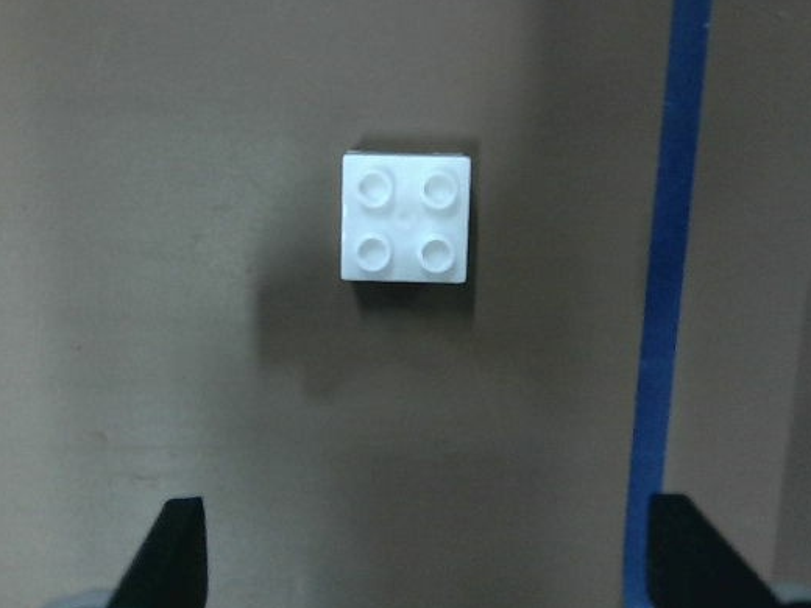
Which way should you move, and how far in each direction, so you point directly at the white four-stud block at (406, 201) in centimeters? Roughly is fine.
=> 0 cm to the left, 7 cm up
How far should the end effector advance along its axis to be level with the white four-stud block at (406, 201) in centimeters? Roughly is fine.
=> 2 cm
